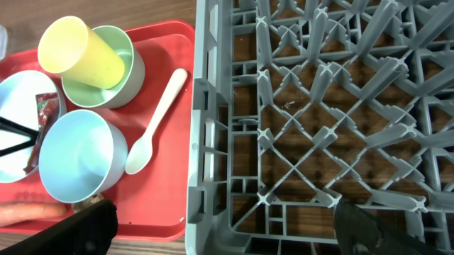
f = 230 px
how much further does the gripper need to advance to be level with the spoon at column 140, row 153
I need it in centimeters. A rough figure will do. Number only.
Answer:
19
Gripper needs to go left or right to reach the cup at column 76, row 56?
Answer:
left
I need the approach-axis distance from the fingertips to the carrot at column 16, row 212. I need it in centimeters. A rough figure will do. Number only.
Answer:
17
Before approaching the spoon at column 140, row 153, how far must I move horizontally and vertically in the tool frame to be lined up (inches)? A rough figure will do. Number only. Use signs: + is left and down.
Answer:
[+5, +4]
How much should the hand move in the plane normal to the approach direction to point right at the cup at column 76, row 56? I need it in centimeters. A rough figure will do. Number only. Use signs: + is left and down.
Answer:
[+19, -3]
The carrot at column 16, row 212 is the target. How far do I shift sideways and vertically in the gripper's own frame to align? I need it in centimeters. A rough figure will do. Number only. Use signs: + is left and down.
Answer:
[+30, +18]
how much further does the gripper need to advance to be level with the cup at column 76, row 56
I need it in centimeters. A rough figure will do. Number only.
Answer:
23
